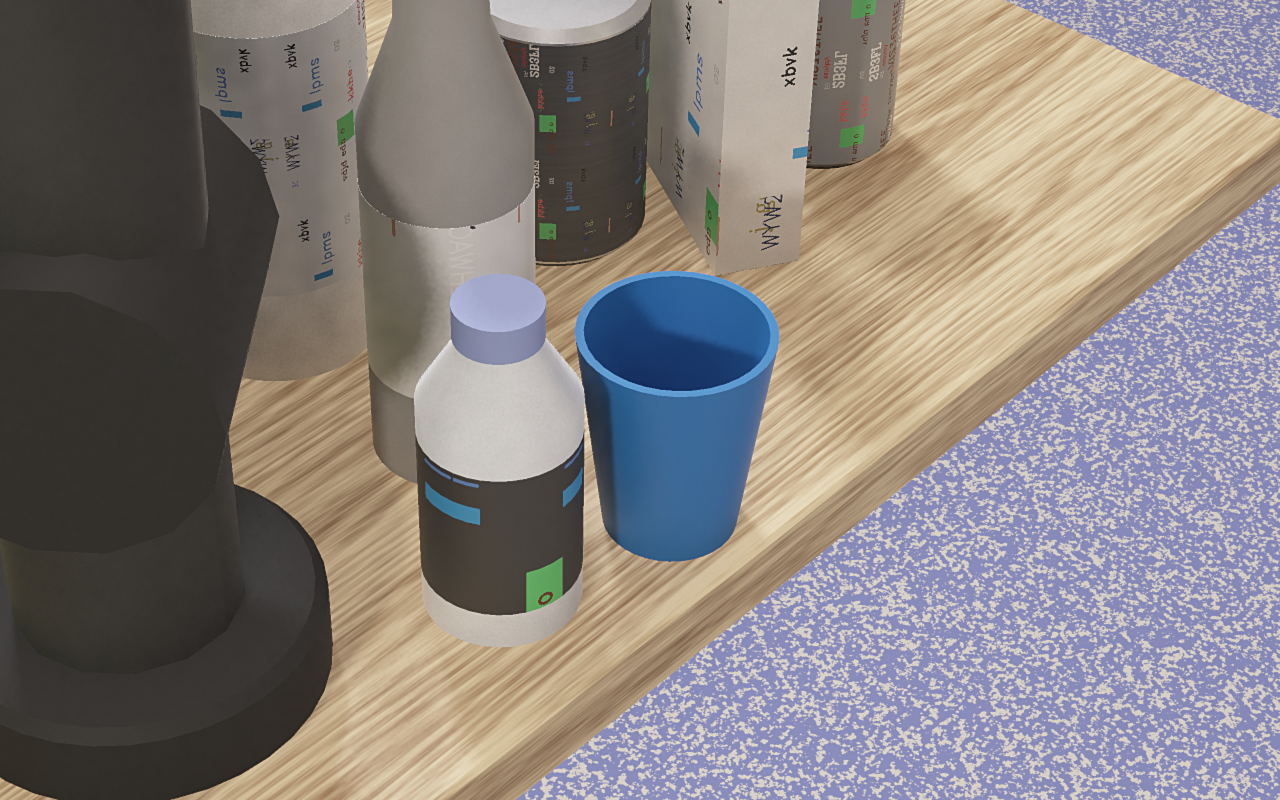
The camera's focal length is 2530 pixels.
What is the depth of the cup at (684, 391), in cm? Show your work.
Physical size ≈ 10.0 cm
Endpoints: (667, 271), (709, 553)
Size in pixels = sqrt((709 - 667)^2 + (553 - 271)^2) = 285 px
Distance = focal length * physical size / size in pixels = 2530 * 10.0 / 285 = 88.8 cm
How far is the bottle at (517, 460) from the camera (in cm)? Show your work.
Physical size ≈ 5.4 cm
Endpoints: (416, 460), (583, 460)
Size in pixels = 583 - 416 = 167 px
Distance = focal length * physical size / size in pixels = 2530 * 5.4 / 167 = 81.8 cm
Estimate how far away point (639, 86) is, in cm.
98.0
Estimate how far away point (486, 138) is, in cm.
82.3
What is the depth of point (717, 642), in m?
2.155
